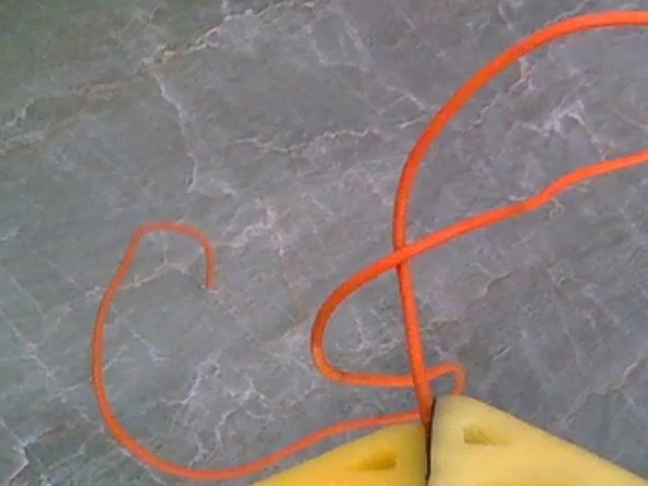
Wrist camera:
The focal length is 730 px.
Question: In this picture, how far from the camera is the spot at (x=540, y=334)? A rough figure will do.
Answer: 10 inches.

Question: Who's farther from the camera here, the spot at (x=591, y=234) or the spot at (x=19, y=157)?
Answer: The spot at (x=591, y=234).

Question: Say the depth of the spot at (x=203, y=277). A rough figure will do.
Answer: 9 inches.

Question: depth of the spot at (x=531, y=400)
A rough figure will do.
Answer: 9 inches.

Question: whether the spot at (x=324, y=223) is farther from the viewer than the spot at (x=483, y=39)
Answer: No.

